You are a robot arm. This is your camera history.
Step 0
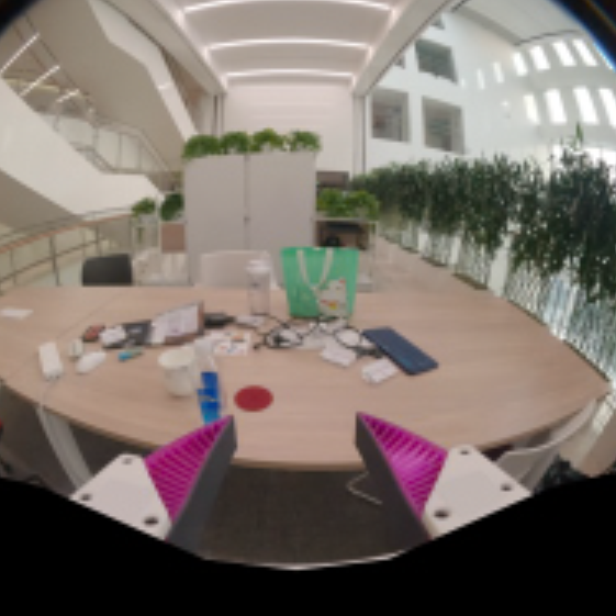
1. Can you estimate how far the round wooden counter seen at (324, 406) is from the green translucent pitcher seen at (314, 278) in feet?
1.7 ft
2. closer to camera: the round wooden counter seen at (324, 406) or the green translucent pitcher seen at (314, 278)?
The round wooden counter
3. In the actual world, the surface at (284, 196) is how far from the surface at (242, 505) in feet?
9.5 ft
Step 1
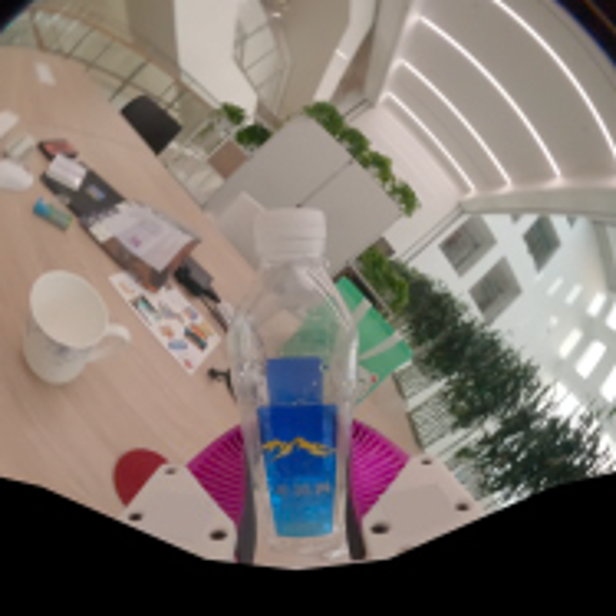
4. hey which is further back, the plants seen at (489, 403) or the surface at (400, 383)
The surface at (400, 383)
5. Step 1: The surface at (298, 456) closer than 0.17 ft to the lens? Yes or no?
No
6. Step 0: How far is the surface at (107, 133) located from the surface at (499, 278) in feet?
19.9 ft
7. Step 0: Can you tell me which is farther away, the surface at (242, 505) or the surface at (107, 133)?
The surface at (107, 133)
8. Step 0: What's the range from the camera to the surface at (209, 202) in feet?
9.6 ft
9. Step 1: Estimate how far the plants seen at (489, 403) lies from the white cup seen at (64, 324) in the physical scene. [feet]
10.3 ft
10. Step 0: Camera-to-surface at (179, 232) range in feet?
10.2 ft
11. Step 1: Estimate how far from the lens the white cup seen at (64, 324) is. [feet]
0.7 ft
